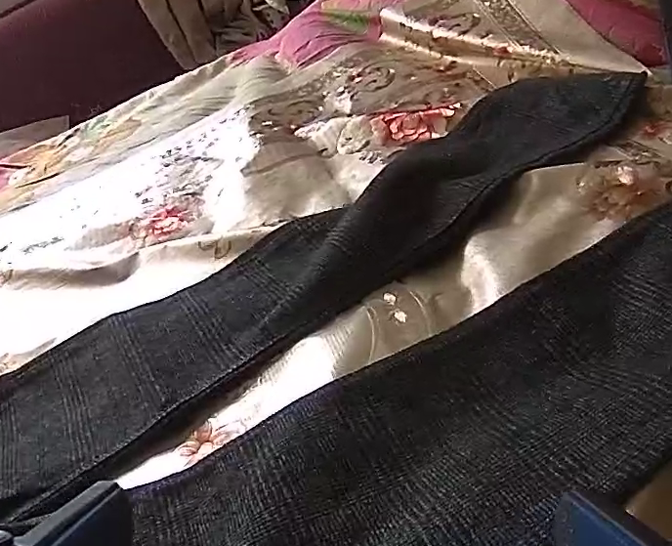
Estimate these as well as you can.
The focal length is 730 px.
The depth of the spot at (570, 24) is 65.4 cm.
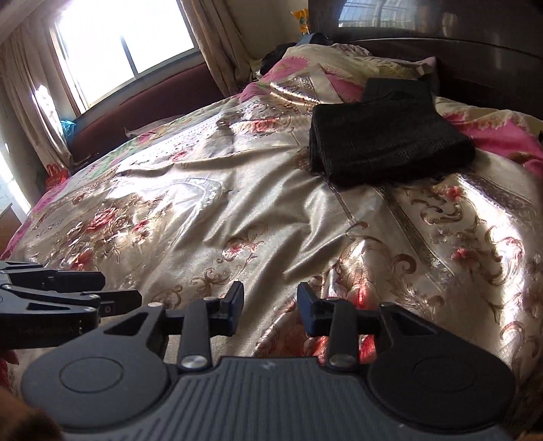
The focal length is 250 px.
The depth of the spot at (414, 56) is 53.6 cm.
